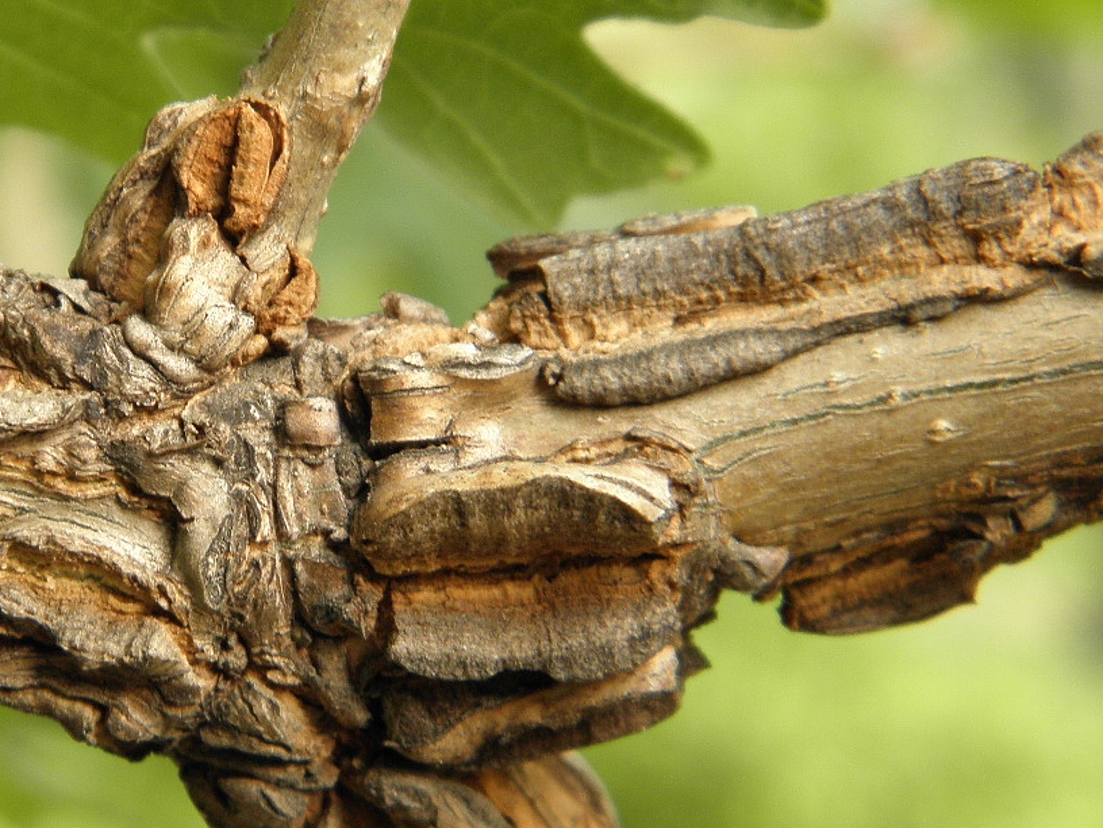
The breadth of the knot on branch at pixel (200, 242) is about 1.2cm.
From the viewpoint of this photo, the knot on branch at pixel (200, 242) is 10.3cm away.
